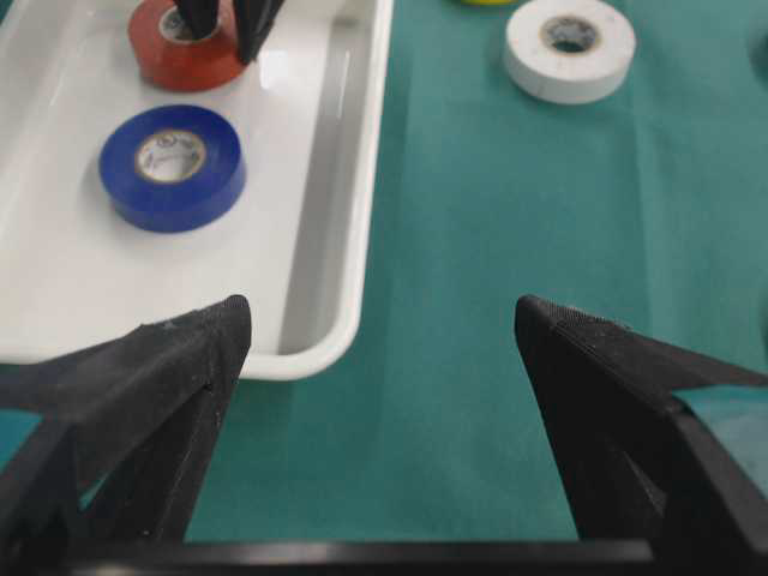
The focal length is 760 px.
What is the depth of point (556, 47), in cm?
46.8
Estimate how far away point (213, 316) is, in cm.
14.6
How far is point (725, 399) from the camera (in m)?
0.097
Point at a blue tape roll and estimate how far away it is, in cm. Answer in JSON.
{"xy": [172, 168], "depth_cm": 42.0}
